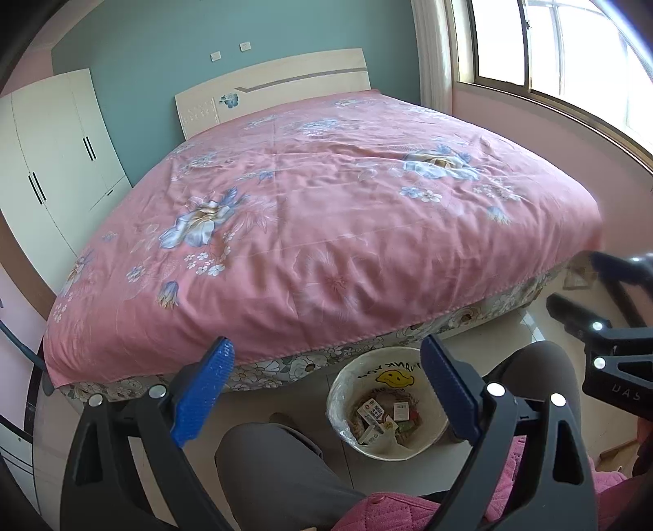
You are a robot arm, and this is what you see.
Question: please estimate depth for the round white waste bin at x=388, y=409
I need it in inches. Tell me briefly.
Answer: 24.8 in, roughly.

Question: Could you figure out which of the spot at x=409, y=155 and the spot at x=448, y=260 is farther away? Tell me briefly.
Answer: I think the spot at x=409, y=155.

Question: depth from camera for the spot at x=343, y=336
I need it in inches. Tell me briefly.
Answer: 16.4 in from the camera.

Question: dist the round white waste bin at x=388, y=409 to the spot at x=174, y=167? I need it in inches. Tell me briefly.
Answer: About 58.7 in.

